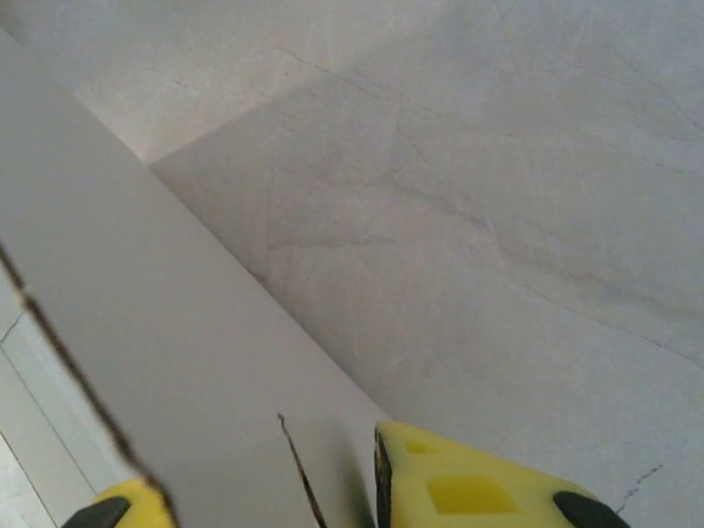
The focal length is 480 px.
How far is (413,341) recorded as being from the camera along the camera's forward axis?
0.741 feet

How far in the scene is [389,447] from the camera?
0.257ft

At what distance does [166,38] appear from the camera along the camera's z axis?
278 mm

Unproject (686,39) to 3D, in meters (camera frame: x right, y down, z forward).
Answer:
(0.151, -0.102, 0.223)

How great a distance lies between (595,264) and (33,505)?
1.022 feet

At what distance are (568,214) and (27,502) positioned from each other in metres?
0.316

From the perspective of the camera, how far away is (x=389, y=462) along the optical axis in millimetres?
75

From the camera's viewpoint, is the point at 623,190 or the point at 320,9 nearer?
the point at 623,190

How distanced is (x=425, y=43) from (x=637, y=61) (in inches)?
3.86

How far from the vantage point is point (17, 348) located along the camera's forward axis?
0.852 feet

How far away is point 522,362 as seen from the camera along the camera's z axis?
21.6 centimetres

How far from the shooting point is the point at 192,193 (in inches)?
10.21

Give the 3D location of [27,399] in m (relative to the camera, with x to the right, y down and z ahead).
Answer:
(-0.179, 0.075, 0.255)

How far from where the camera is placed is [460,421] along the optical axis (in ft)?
0.712

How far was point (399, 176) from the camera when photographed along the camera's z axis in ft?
0.784

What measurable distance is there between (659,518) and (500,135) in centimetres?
17.6

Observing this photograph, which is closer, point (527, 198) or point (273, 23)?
point (527, 198)

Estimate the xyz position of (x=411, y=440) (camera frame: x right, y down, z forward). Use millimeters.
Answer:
(10, 30, 82)

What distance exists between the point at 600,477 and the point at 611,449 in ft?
0.041

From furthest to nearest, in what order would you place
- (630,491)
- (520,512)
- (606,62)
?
1. (606,62)
2. (630,491)
3. (520,512)

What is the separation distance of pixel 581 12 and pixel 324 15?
0.129 meters

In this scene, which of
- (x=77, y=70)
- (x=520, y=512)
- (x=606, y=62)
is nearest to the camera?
(x=520, y=512)

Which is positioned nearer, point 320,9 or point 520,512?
point 520,512
